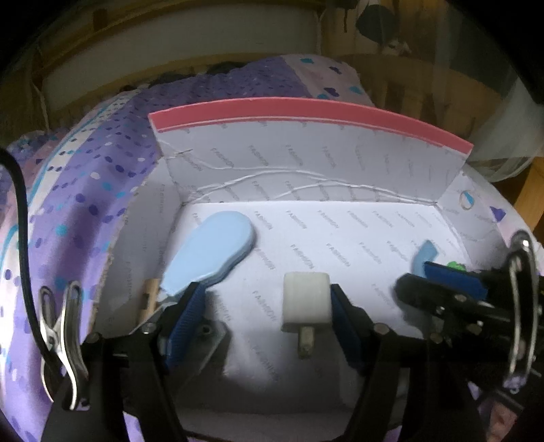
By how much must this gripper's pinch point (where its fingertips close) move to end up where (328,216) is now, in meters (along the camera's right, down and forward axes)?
(0.054, -0.047, 0.038)

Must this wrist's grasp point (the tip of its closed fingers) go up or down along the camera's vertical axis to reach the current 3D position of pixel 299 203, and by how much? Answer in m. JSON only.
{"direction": "up", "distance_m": 0.059}

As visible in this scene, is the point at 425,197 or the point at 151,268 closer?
the point at 151,268

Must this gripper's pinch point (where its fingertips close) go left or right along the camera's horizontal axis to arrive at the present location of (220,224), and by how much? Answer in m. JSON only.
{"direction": "left", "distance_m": 0.032}

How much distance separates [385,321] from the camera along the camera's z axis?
11.0 centimetres

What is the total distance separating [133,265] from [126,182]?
163 millimetres

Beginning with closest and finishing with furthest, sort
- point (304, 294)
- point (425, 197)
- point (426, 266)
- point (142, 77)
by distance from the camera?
point (304, 294), point (426, 266), point (425, 197), point (142, 77)

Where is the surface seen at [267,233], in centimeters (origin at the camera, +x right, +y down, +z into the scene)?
(0.2, 0.2, 15.9)

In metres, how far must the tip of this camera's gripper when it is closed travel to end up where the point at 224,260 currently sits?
0.03

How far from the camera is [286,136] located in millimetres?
134

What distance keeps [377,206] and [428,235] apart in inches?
2.37

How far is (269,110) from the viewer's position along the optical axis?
0.12 m

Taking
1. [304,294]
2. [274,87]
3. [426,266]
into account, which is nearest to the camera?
[304,294]

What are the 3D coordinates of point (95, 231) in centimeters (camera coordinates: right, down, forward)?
(-15.9, 0.0, 14.9)

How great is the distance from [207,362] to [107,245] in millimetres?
131

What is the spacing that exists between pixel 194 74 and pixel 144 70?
0.32 metres

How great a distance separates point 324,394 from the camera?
0.09m

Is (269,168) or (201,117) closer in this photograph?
(201,117)

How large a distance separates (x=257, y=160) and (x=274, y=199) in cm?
4.2

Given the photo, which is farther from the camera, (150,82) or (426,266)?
(150,82)

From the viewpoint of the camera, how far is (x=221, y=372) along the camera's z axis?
0.315 ft

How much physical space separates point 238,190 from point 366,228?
113 mm

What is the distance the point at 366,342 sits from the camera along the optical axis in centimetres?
6.7

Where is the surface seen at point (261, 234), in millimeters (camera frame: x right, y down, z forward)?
(-3, 2, 158)

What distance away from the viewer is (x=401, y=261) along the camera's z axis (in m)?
0.14

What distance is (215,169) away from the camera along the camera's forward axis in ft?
0.51

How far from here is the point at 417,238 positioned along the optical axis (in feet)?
0.50
